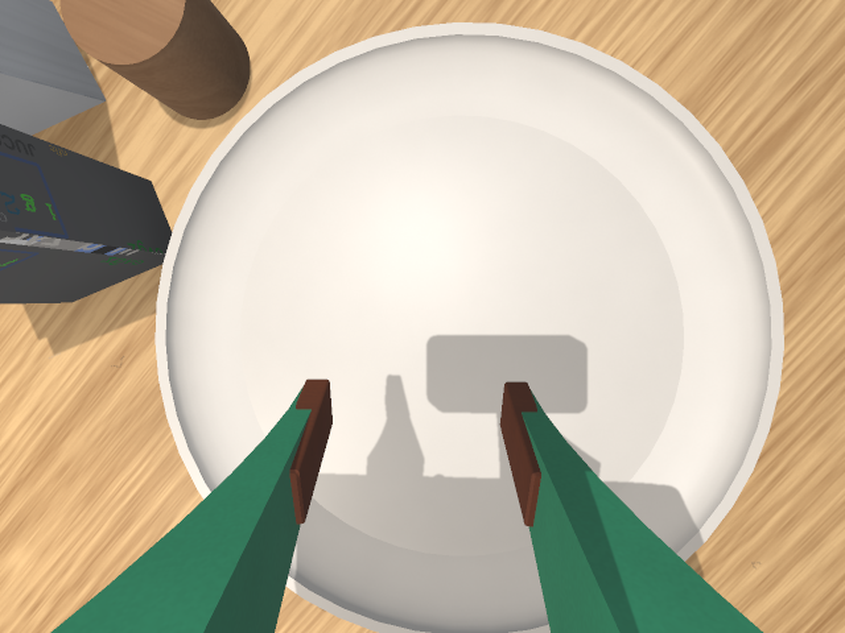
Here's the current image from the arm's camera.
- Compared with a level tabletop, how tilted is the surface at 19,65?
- 90 deg
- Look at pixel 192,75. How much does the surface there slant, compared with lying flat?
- 90 deg
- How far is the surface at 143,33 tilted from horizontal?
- 0 deg
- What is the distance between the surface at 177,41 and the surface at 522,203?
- 6 inches
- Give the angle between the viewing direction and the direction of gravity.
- 5 deg
